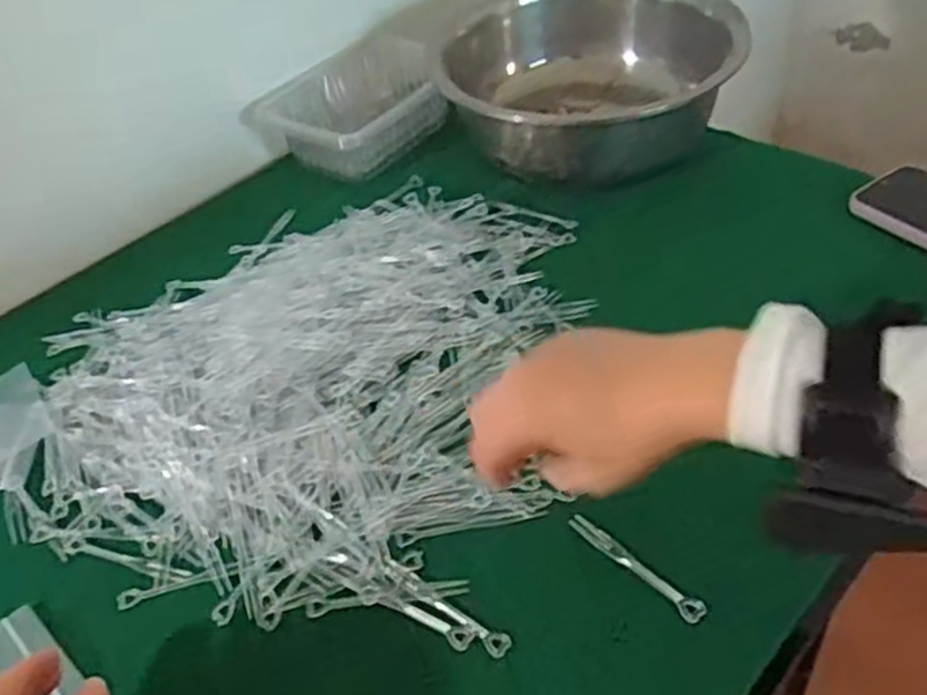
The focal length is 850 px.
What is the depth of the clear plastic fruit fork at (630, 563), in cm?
45.9
